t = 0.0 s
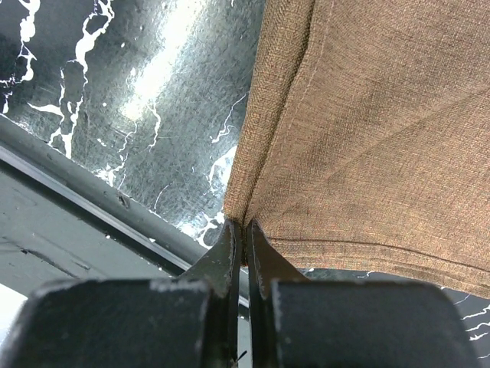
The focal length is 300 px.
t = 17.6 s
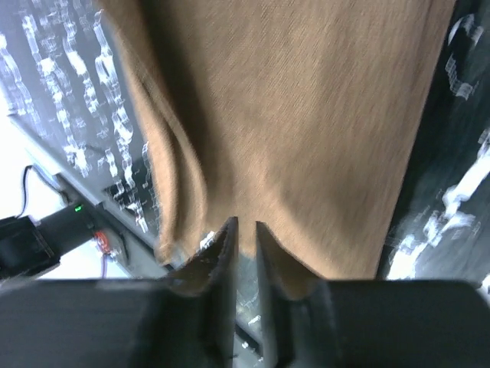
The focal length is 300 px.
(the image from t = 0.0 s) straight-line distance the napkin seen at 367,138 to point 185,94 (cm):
11
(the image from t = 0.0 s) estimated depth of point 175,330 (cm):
3
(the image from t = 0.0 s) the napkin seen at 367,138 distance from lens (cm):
17
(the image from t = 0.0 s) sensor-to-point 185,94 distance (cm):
18
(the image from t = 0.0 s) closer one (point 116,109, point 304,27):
point 304,27
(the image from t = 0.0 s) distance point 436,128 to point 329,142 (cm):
6
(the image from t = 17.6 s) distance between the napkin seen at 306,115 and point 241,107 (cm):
4
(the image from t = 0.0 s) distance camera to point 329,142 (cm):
17
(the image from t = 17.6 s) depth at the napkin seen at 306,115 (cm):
14
